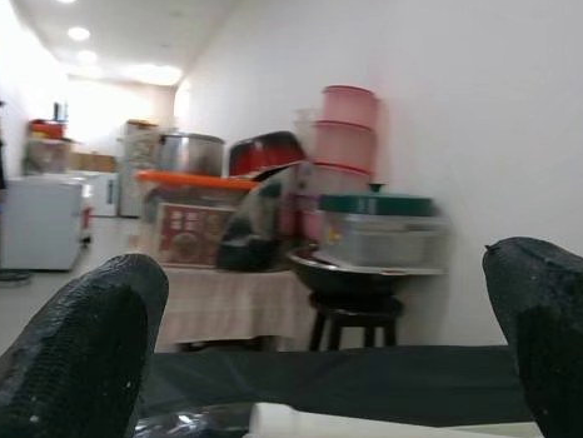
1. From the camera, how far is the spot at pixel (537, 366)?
8.2 centimetres
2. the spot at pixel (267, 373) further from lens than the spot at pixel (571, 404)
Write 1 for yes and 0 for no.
1
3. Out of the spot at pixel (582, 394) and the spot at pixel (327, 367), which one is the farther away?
The spot at pixel (327, 367)
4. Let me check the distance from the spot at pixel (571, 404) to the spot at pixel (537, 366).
0.9 centimetres
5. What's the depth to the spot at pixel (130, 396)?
8.0 centimetres
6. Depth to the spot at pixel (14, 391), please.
6.0 centimetres
